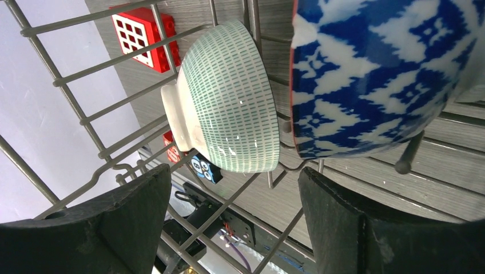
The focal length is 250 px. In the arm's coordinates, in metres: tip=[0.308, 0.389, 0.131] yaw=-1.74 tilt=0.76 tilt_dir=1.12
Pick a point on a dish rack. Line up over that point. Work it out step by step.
Dish rack: pixel (31, 31)
Where the gripper would land: (243, 163)
Offset right in the picture ≈ -0.104 m
Offset up in the picture ≈ 0.070 m
Picture right, in the arm's axes = (cos(yaw), sin(yaw)) = (cos(-1.74), sin(-1.74)) = (-0.168, -0.986)
Picture up, in the arm's axes = (-sin(yaw), cos(yaw)) = (0.986, -0.168)
Move = offset right * picture right + offset up * picture up = -0.104 * (-0.168, -0.986) + 0.070 * (0.986, -0.168) = (0.086, 0.091) m
Target = tip + move = (0.308, 0.389) + (0.086, 0.091) = (0.394, 0.480) m
Distance to move = sqrt(0.086^2 + 0.091^2) = 0.125 m
Lined up before the move (within 0.02 m)? 0.125 >= 0.02, so no
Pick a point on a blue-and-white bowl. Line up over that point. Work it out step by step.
Blue-and-white bowl: pixel (381, 51)
Where the gripper would land: (243, 163)
Offset right in the picture ≈ 0.057 m
Offset up in the picture ≈ 0.087 m
Picture right, in the arm's axes = (cos(yaw), sin(yaw)) = (cos(-1.74), sin(-1.74)) = (-0.168, -0.986)
Picture up, in the arm's axes = (-sin(yaw), cos(yaw)) = (0.986, -0.168)
Move = offset right * picture right + offset up * picture up = 0.057 * (-0.168, -0.986) + 0.087 * (0.986, -0.168) = (0.076, -0.071) m
Target = tip + move = (0.308, 0.389) + (0.076, -0.071) = (0.384, 0.318) m
Distance to move = sqrt(0.076^2 + (-0.071)^2) = 0.104 m
Lined up before the move (within 0.02 m)? 0.104 >= 0.02, so no
